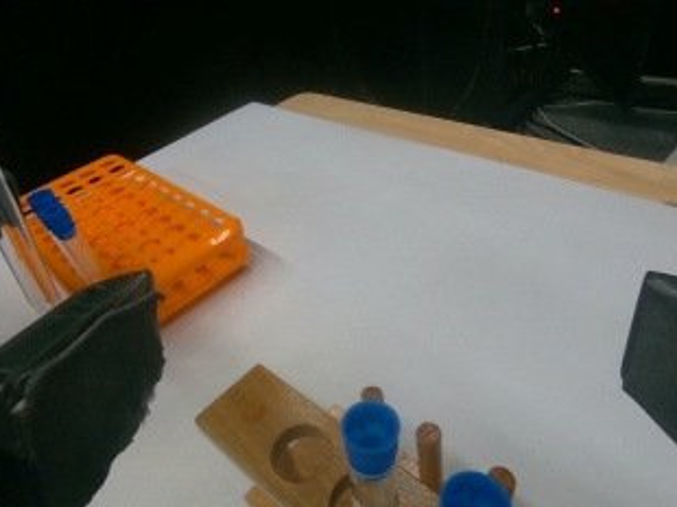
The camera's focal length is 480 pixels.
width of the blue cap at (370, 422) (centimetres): 1.5
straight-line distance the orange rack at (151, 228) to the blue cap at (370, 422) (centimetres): 30.1
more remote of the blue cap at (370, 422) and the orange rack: orange rack
